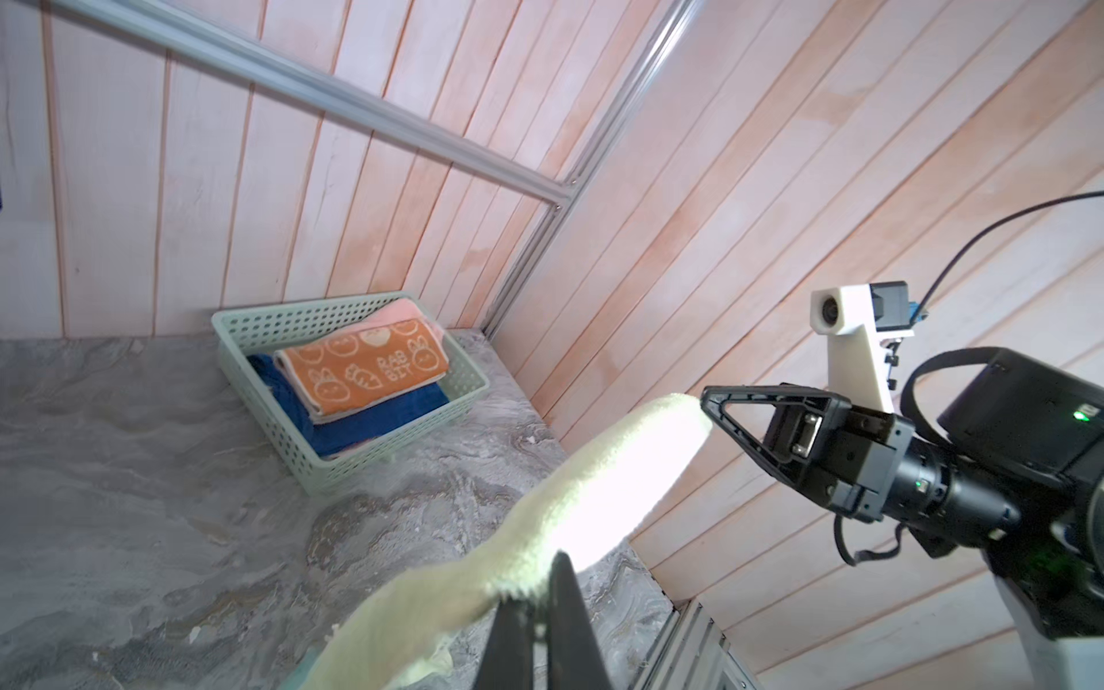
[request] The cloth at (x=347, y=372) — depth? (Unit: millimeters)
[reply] 599 mm.
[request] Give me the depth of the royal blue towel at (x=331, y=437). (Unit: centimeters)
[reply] 52.9 cm.
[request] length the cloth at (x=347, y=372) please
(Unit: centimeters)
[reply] 24.5 cm.
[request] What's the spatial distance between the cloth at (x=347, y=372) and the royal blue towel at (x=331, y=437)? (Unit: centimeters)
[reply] 10.7 cm.
